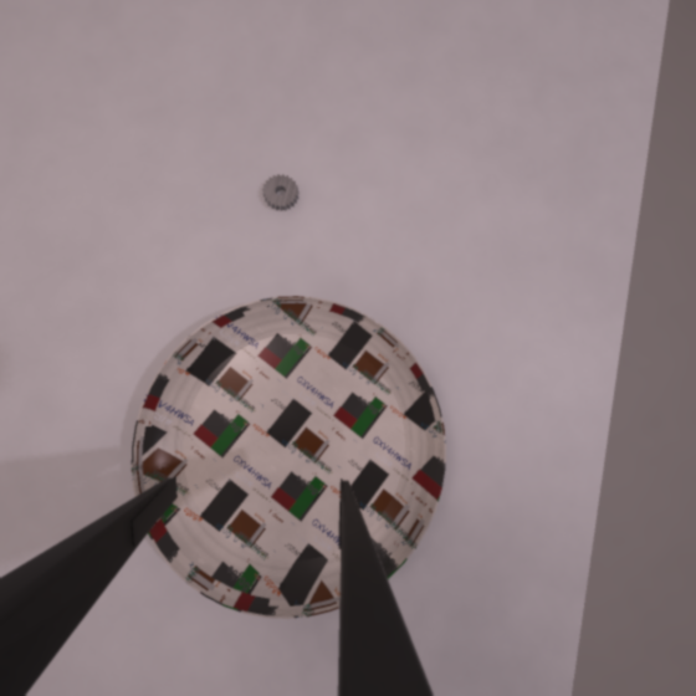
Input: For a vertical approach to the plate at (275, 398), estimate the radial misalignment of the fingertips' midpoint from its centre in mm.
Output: 14 mm
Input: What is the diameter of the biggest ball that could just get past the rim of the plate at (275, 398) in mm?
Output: 230 mm
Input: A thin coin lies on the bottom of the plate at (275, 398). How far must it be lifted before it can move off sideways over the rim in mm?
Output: 23 mm
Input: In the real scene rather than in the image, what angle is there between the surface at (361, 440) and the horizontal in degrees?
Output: 0 deg
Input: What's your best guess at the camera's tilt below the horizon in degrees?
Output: 82 deg
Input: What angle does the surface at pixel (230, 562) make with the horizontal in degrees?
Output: 31 deg
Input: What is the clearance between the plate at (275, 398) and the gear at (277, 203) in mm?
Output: 88 mm
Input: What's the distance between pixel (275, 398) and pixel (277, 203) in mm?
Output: 169 mm
